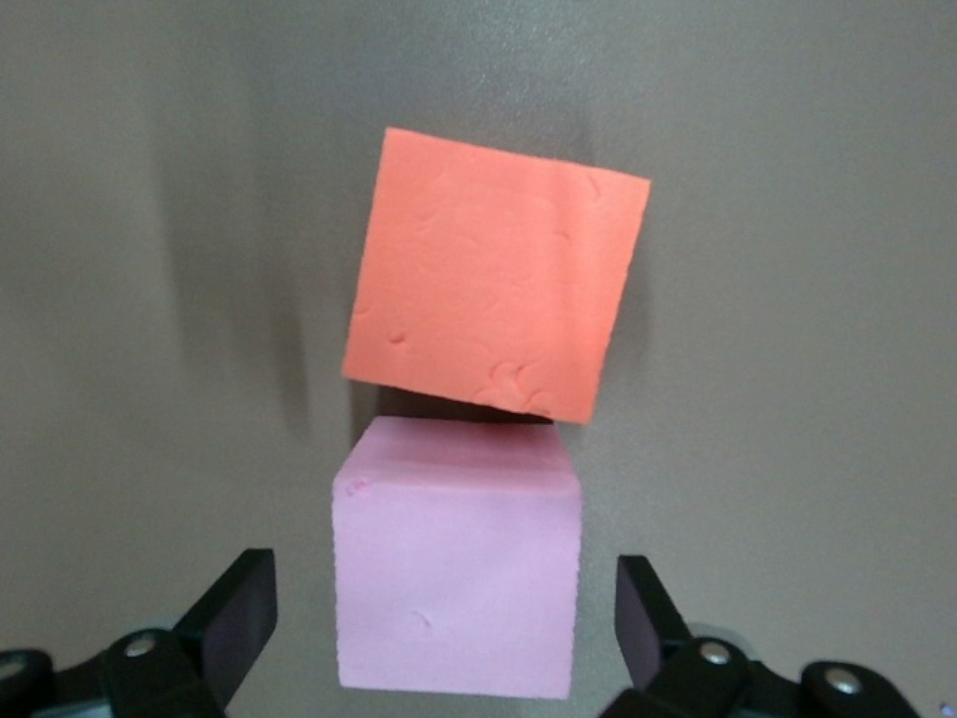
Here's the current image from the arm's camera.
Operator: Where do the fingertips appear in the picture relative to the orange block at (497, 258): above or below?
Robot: Below
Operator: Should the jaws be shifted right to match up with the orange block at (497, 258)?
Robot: Yes
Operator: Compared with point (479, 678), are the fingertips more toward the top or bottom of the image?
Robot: Top
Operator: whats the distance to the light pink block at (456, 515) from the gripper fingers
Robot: 3.3 centimetres
